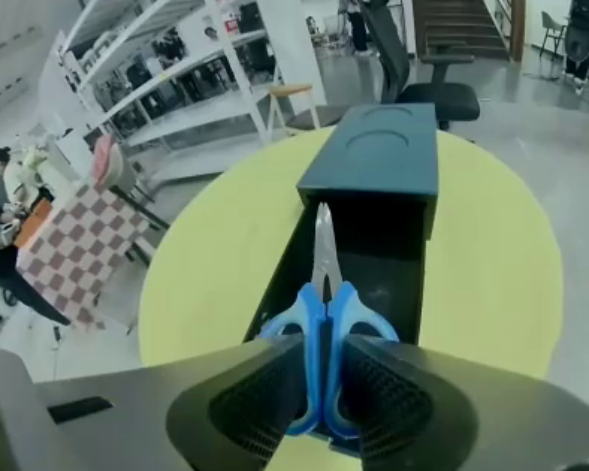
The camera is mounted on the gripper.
The spot at pixel (498, 248) to the spot at pixel (361, 163), how far (centimetres)? Just the number.

17.9

Find any box and give the pixel. Not visible? Then just say 'NOT_FOUND'.

(374, 160)

